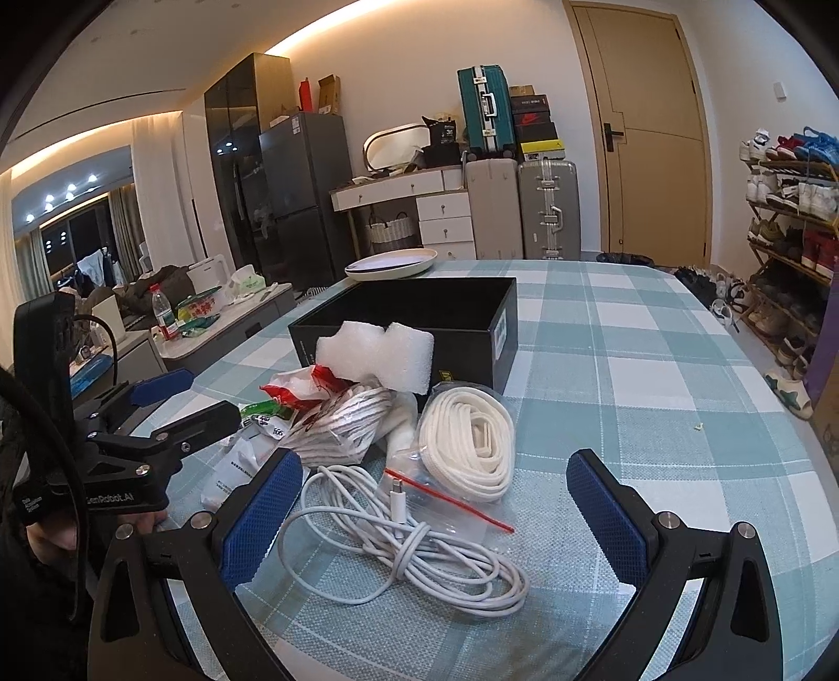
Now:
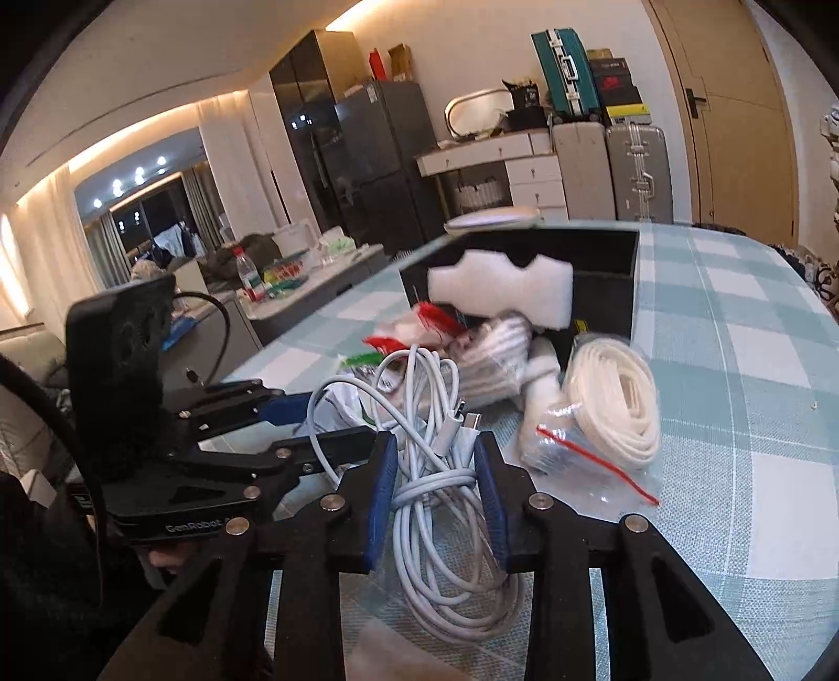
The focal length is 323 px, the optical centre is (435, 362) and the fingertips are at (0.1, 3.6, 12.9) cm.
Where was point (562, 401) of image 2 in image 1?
[413, 446]
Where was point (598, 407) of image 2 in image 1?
[443, 450]
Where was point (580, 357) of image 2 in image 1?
[433, 406]
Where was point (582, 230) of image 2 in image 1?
[464, 278]
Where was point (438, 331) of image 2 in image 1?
[321, 388]
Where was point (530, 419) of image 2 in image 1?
[388, 462]
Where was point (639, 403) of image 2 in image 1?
[492, 443]
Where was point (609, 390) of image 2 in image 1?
[458, 434]
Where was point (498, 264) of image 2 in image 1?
[366, 334]
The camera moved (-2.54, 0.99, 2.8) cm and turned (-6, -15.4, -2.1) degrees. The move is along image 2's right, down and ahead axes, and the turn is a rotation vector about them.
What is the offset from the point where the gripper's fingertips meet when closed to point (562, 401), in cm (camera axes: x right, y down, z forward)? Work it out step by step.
Match in image 1: (413, 446)
Lens distortion: too large to triangulate
Depth ~ 13.6 cm
Right of the camera ~ 5.7 cm
Down from the camera ~ 1.7 cm
Offset = (right, down, depth) - fingertips = (5.7, 1.7, 13.6) - (0.1, 3.6, 12.9) = (5.6, -1.9, 0.7) cm
If I closed now, would that point be between the fingertips? no
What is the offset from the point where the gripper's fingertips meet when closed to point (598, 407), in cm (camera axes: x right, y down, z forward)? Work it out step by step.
Match in image 1: (443, 450)
Lens distortion: too large to triangulate
Depth ~ 12.9 cm
Right of the camera ~ 7.2 cm
Down from the camera ~ 2.0 cm
Offset = (right, down, depth) - fingertips = (7.2, 2.0, 12.9) - (0.1, 3.6, 12.9) = (7.1, -1.6, 0.0) cm
If I closed now, would that point be between the fingertips? no
